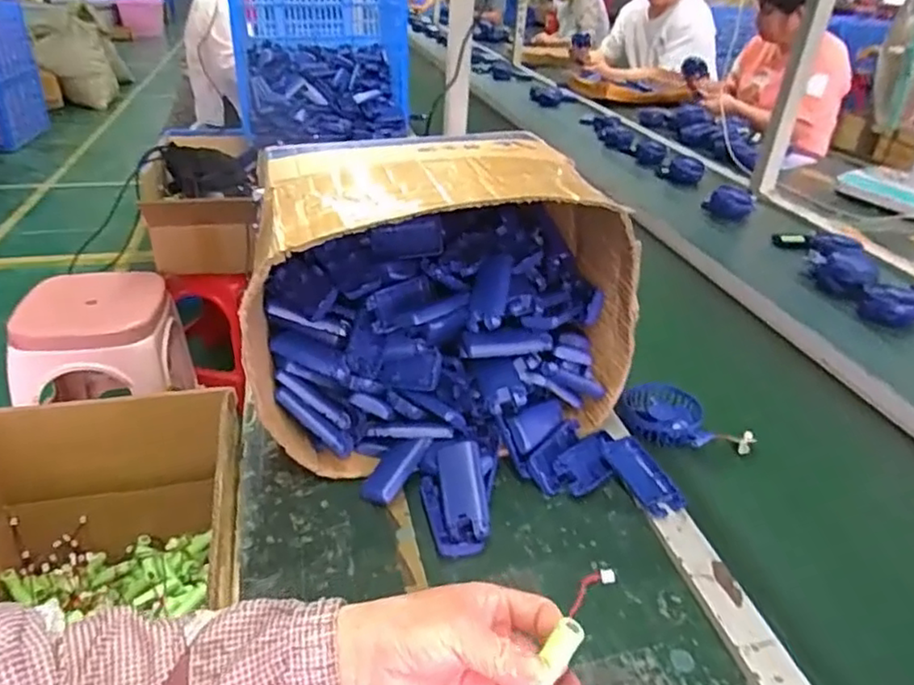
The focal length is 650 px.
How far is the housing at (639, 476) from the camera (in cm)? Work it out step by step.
Edge pixels: (612, 439), (672, 512)
True size ~ 10.0 cm
Size in pixels = sqrt((672 - 612)**2 + (512 - 439)**2) = 94 px
Distance from the camera = focal length * true size / size in pixels = 650 * 10.0 / 94 = 69.1 cm
